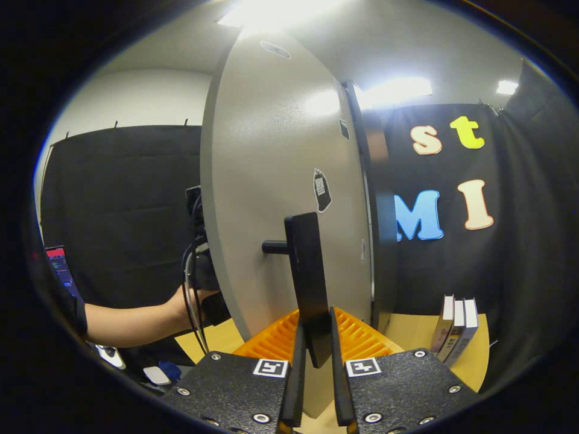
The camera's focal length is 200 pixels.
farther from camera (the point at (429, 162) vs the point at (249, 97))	The point at (429, 162)
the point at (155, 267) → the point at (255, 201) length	658 mm
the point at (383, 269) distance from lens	391 mm
